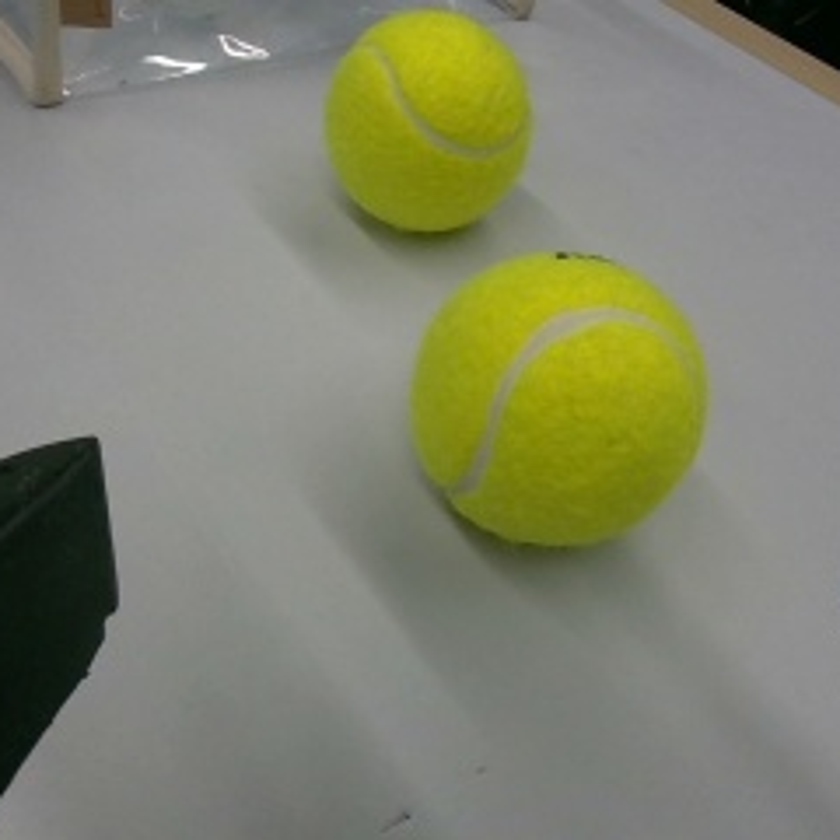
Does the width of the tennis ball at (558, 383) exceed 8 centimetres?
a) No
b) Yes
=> a
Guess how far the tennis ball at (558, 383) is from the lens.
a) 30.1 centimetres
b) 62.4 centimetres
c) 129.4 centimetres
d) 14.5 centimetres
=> d
